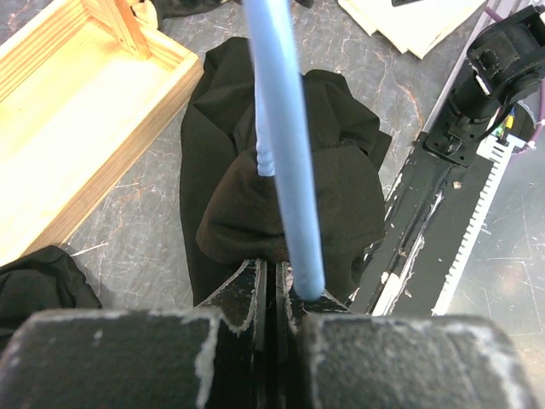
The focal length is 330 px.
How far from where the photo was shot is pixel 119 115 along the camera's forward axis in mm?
480

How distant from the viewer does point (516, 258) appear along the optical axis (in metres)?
0.433

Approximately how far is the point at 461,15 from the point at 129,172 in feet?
1.902

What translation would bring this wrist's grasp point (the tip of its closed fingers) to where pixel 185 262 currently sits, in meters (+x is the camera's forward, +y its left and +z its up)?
(0.278, 0.117, -0.057)

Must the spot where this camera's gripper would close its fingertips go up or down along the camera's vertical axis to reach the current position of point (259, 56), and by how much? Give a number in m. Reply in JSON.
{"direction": "up", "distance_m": 0.046}

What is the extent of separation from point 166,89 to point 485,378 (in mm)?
478

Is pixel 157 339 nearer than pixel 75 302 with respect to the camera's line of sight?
Yes

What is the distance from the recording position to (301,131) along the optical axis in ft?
0.215

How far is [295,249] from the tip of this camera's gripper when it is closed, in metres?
0.074

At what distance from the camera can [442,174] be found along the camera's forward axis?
0.466 metres

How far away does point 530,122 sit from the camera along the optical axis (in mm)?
491

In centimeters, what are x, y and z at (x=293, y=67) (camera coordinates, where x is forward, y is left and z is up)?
(6.1, -0.3, 2.5)

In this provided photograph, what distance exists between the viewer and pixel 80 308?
377mm

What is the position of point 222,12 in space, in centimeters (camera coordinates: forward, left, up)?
(54.5, 9.1, 31.7)

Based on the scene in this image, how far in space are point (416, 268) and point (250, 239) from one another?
0.364m

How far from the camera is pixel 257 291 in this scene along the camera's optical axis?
89 millimetres

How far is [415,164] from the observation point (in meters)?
0.472

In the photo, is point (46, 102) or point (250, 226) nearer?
point (250, 226)

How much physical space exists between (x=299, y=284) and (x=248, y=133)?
0.327 m

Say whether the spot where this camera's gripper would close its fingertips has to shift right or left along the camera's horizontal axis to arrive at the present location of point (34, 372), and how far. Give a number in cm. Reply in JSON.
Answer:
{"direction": "left", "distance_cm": 2.0}

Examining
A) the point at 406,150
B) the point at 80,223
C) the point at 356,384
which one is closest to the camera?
the point at 356,384

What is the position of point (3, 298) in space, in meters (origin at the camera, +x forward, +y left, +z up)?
(0.355, 0.296, -0.102)

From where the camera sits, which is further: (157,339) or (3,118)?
(3,118)

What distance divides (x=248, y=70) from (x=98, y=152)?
239mm

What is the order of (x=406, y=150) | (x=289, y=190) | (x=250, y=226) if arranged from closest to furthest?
(x=289, y=190), (x=250, y=226), (x=406, y=150)

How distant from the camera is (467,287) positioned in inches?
16.62

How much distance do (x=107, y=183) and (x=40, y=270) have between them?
5.12 inches
